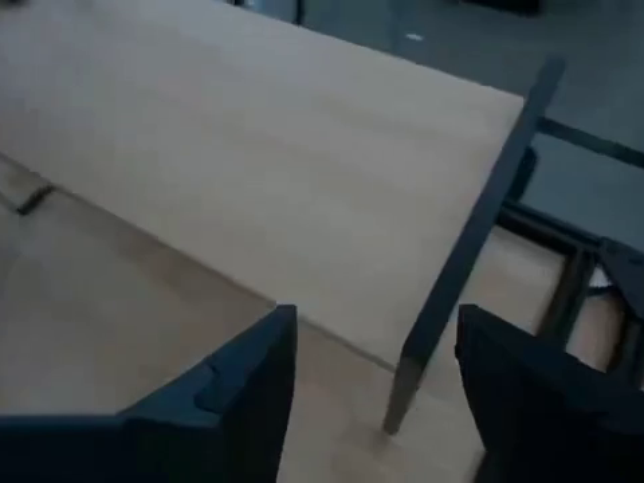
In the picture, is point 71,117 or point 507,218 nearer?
point 71,117

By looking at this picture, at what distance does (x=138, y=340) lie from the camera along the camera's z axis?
36.5cm

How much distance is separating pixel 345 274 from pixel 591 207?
4.486ft

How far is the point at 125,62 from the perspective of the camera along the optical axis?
322mm

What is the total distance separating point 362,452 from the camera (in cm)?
31.4

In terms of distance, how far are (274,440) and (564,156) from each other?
1594 millimetres

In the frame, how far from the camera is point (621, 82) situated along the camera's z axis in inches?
61.49

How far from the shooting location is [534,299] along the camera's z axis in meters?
0.37

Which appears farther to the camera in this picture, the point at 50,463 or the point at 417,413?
the point at 417,413

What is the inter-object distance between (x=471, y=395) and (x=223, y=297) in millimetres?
315

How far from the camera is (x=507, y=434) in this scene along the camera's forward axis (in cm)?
7.6

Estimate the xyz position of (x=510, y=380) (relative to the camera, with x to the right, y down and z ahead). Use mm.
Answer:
(33, 24, 74)

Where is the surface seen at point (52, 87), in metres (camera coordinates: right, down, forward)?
(-0.189, -0.108, 0.310)

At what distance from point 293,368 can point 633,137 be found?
1.75m

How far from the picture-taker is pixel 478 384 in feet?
0.28

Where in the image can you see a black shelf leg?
(471,230)

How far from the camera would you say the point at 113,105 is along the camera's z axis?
29.7 cm

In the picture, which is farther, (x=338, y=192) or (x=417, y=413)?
(x=417, y=413)
